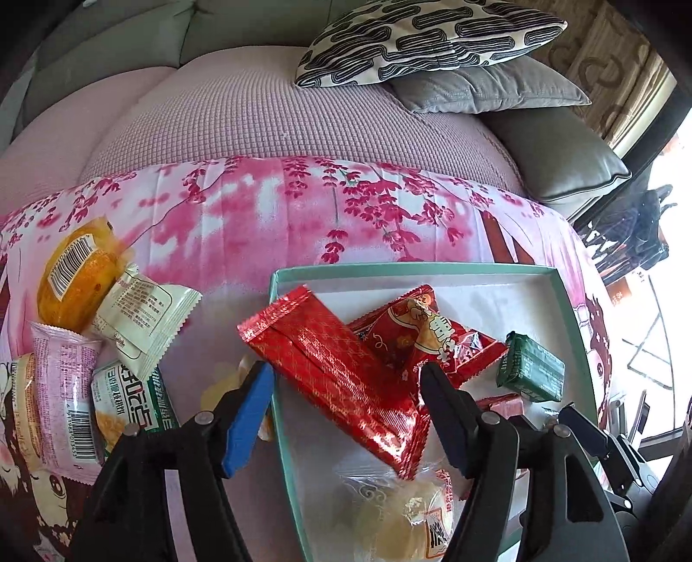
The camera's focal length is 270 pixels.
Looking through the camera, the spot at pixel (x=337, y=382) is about 12.6 cm away.
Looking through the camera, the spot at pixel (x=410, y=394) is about 13.5 cm away.
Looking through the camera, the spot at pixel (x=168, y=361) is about 13.8 cm away.
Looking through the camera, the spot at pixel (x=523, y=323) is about 21.2 cm away.
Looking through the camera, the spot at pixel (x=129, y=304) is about 12.3 cm away.
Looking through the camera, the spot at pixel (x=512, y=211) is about 28.1 cm away.
